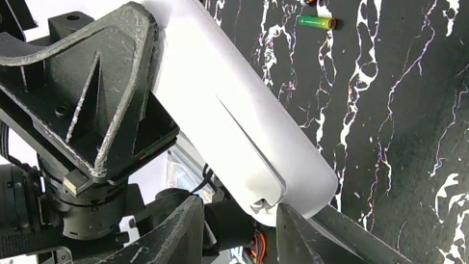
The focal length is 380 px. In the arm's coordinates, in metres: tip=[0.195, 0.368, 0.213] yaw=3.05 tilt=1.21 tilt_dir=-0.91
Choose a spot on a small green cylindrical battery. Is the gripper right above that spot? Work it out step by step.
Small green cylindrical battery: at (312, 21)
Going straight down, the gripper lands at: (259, 210)
Offset right in the picture: about -0.171 m (measured parallel to the ground, though from here the point appears right of the landing spot)
Offset up in the picture: about 0.133 m
Picture right, in the arm's axes = (cos(yaw), sin(yaw)) = (cos(3.05), sin(3.05)) = (-0.996, 0.091)
Picture up, in the arm's axes = (-sin(yaw), cos(yaw)) = (-0.091, -0.996)
Move = offset right * picture right + offset up * picture up = -0.171 * (-0.996, 0.091) + 0.133 * (-0.091, -0.996) = (0.158, -0.148) m
Target = tip + move = (0.195, 0.368) + (0.158, -0.148) = (0.353, 0.220) m
Length of the move = sqrt(0.158^2 + (-0.148)^2) = 0.216 m
Lined up (within 0.02 m)? 0.216 >= 0.02, so no
